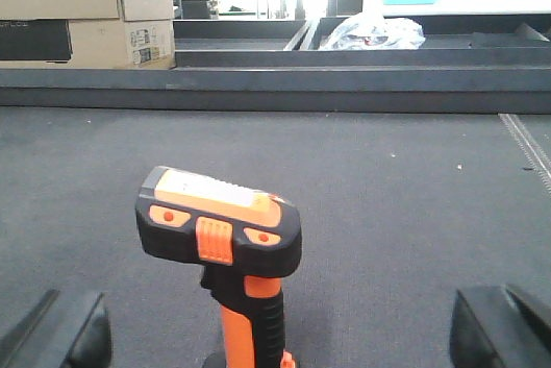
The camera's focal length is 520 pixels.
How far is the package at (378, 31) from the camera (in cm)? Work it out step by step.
Actual size ≈ 27.1 cm
Edge pixels: (332, 31), (422, 31)
Apparent size = 422 − 332 = 90 px
Depth = focal length × actual size / apparent size = 520 × 27.1 / 90 = 156.6 cm
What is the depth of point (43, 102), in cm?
101.7
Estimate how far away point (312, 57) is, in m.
1.15
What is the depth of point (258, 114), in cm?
93.1
